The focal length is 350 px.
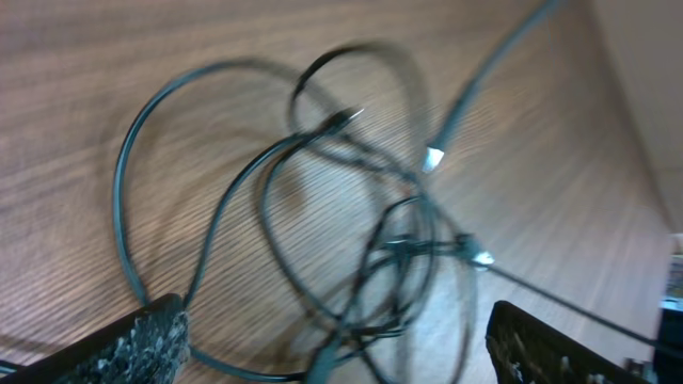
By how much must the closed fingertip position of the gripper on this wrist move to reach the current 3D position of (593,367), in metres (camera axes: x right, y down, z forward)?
(0.045, -0.003, -0.035)

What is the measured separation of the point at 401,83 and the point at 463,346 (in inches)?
8.07

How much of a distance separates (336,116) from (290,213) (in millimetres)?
73

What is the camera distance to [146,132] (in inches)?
6.23

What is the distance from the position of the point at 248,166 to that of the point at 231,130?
21 mm

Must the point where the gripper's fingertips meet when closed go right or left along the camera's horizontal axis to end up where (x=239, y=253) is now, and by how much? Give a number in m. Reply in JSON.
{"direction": "left", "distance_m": 0.051}

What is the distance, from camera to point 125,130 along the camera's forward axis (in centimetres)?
15.3

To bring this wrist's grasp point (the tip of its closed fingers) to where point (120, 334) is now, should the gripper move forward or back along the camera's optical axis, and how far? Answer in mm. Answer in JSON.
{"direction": "back", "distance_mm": 27}

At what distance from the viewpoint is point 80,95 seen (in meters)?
0.15

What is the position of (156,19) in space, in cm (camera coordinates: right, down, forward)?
(-9.2, -8.6, 16.9)

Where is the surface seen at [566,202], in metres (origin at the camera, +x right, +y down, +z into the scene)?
(0.263, 0.011, 0.404)

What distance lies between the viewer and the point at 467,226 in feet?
0.94

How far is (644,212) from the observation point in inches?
22.66

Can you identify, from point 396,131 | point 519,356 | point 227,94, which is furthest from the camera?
point 396,131

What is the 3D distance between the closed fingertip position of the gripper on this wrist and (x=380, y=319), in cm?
13.3

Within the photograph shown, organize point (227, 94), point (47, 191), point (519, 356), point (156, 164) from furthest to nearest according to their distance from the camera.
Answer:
point (227, 94) → point (156, 164) → point (47, 191) → point (519, 356)

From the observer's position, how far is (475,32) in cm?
34.8

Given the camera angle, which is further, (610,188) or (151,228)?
(610,188)

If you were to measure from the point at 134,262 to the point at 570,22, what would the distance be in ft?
2.11

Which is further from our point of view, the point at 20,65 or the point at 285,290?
the point at 285,290

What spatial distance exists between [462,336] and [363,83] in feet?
0.66

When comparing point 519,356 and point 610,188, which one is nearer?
point 519,356

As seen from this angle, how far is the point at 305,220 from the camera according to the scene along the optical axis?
0.20 m

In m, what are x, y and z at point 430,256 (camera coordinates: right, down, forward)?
(0.065, 0.047, 0.254)

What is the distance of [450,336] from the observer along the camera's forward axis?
252mm

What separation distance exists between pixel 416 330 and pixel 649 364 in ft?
1.39

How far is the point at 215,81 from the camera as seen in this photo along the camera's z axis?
0.595 feet
